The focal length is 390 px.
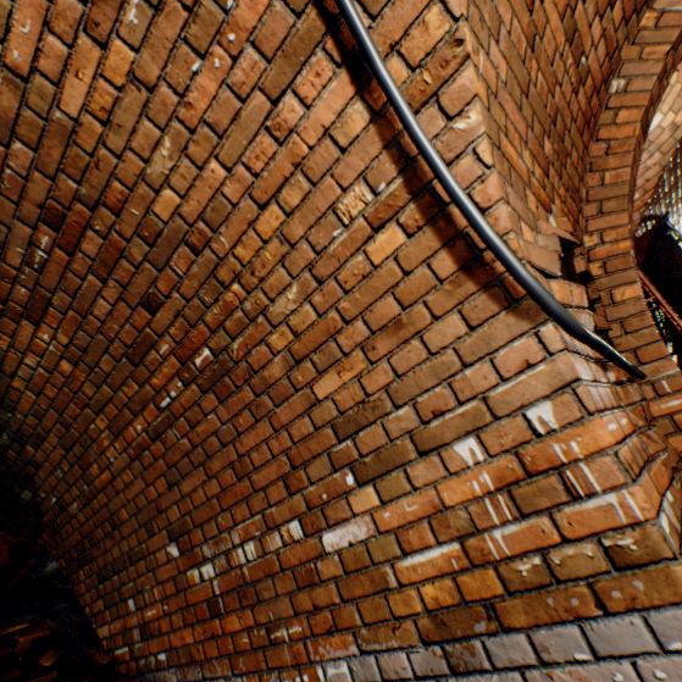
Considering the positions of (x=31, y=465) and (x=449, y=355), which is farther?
(x=31, y=465)

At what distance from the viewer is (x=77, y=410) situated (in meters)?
2.59

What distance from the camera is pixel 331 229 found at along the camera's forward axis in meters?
1.45

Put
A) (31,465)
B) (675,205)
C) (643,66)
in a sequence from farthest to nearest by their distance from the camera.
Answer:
1. (675,205)
2. (31,465)
3. (643,66)

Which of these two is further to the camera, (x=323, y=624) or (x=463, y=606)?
(x=323, y=624)

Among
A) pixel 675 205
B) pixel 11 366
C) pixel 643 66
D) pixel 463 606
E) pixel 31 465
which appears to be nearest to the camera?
pixel 463 606

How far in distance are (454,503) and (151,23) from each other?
1.89m

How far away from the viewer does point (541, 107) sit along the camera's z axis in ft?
5.35

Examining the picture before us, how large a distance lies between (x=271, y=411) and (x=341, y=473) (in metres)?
0.45

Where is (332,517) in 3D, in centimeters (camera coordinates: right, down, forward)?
(-3, 74, 162)

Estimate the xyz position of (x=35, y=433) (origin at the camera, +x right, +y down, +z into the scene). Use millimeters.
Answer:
(-2216, 678, 2905)

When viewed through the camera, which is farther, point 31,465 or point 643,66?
point 31,465

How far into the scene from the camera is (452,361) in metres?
1.29

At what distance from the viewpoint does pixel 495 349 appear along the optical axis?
47.3 inches

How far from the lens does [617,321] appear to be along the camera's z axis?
2.13 metres

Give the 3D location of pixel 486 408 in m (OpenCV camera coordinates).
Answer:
(0.46, 0.21, 1.22)

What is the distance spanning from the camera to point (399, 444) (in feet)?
4.65

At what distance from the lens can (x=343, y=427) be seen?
158 cm

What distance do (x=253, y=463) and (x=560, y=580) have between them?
1.34m

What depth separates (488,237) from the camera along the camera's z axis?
1099mm

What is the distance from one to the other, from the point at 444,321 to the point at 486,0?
38.9 inches

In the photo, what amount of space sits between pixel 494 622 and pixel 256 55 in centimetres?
196

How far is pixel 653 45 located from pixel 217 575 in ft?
12.4
